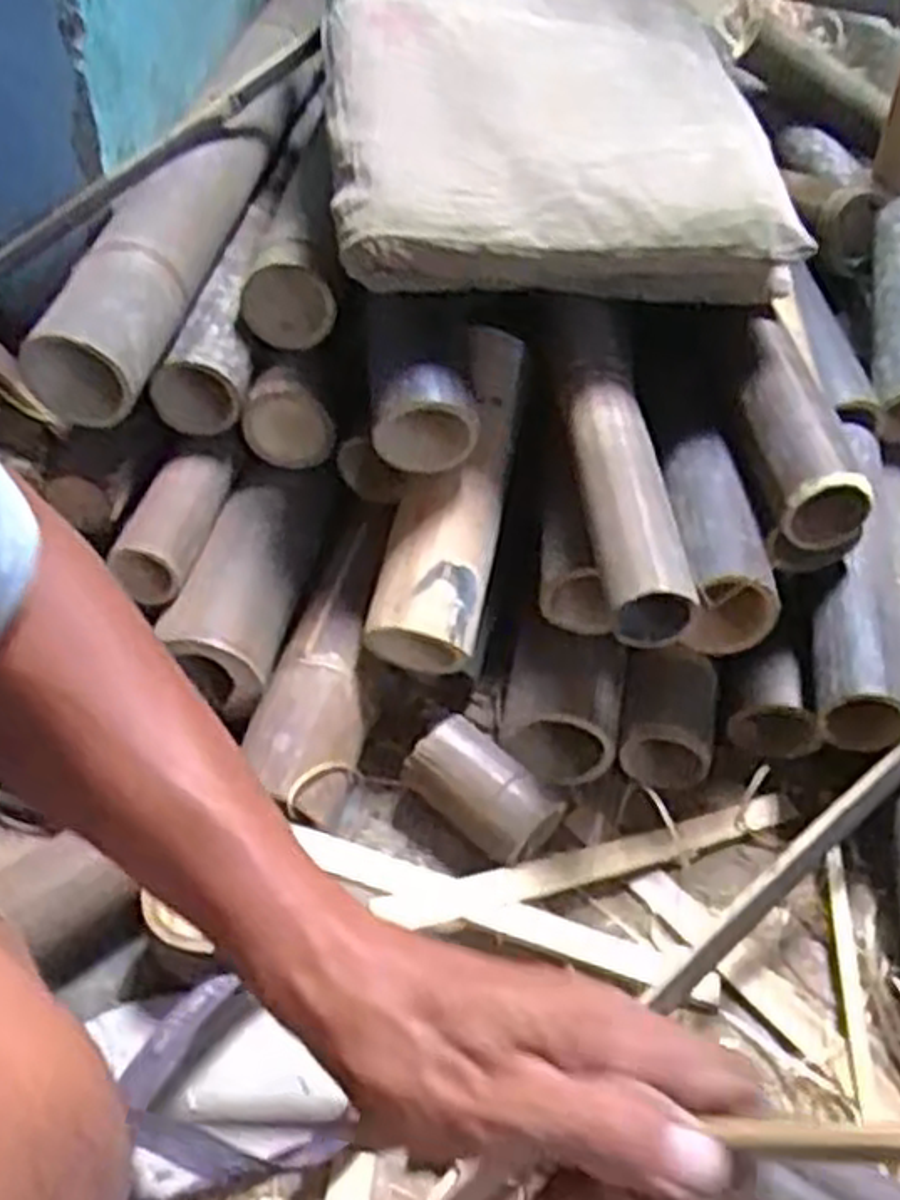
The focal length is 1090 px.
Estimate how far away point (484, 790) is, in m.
0.674
